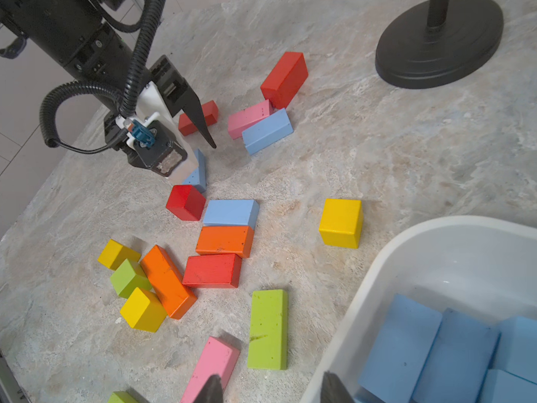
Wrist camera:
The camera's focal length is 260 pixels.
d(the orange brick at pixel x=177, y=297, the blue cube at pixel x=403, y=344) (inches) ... 8
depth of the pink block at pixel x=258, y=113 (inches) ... 13
